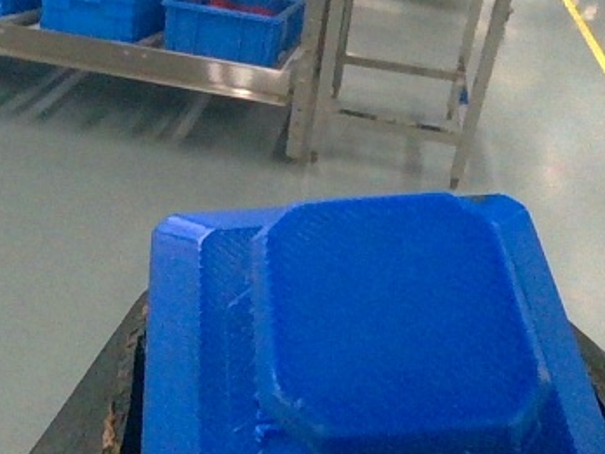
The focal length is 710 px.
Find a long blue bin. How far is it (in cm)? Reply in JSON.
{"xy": [367, 383], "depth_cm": 6.3}
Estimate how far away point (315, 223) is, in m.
0.072
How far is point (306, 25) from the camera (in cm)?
210.4
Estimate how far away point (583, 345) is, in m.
0.087
